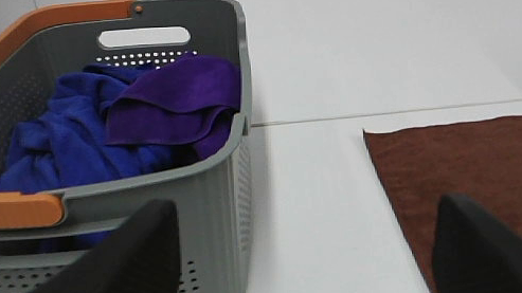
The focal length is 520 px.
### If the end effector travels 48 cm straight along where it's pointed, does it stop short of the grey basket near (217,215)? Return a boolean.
false

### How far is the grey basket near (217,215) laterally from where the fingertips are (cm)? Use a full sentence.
Measured left/right from the fingertips, the grey basket near (217,215) sits 6.2 cm to the left.

